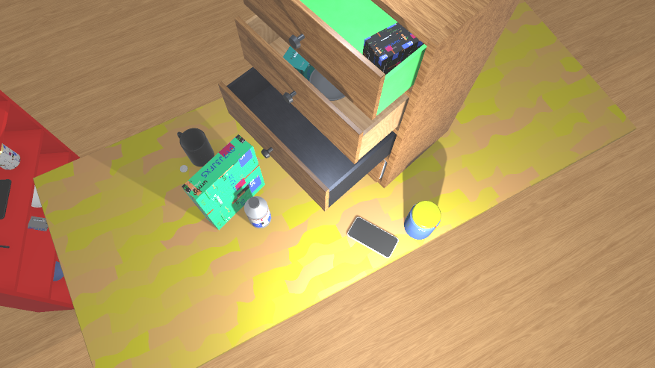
> Distance of the jar near (422,219) from the lens? Round it.
approx. 1.2 meters
> Check: the mug near (194,142) nearer than 3 meters to camera? Write 1 for yes and 0 for no.
1
> Give me the range from the camera to the box near (225,182). Round it.
approx. 1.2 meters
> Quick one: depth of the bottle near (258,212)? Round it.
approx. 1.3 meters
> Of the point at (621,228) and the point at (172,221), which sits deeper in the scene?
the point at (621,228)
> Compute the depth of the point at (36,86) in camera coordinates. Round it.
approx. 2.4 meters
